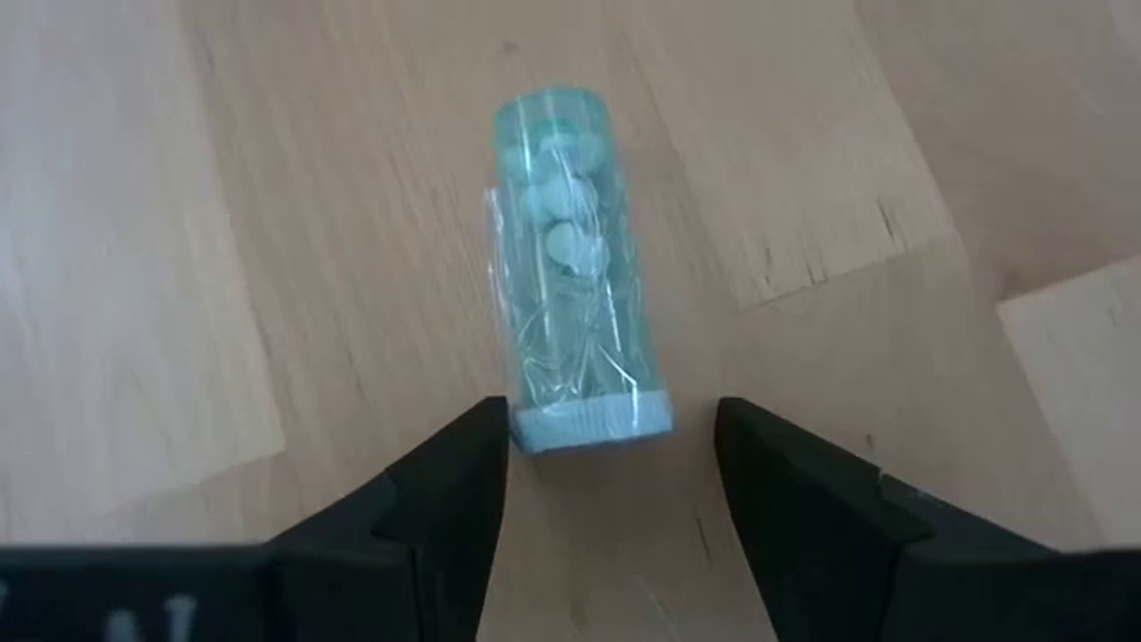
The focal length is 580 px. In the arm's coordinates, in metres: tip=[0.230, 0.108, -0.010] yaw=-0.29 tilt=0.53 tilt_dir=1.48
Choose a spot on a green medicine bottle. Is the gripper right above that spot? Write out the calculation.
Green medicine bottle: pixel (569, 268)
Going straight down, the gripper lands at: (628, 417)
Gap right in the image ≈ -0.011 m
Gap up in the image ≈ 0.027 m
Image right, in the arm's axes = (cos(yaw), sin(yaw)) = (cos(-0.29), sin(-0.29)) = (0.958, -0.286)
Image up, in the arm's axes = (-sin(yaw), cos(yaw)) = (0.286, 0.958)
Move = gap right × image right + gap up × image up = -0.011 × (0.958, -0.286) + 0.027 × (0.286, 0.958) = (-0.003, 0.029) m
Goal = tip + move = (0.230, 0.108) + (-0.003, 0.029) = (0.227, 0.137) m
Length of the move = √((-0.003)² + 0.029²) = 0.029 m
Lined up (within 0.02 m)? 0.029 ≥ 0.02, so no
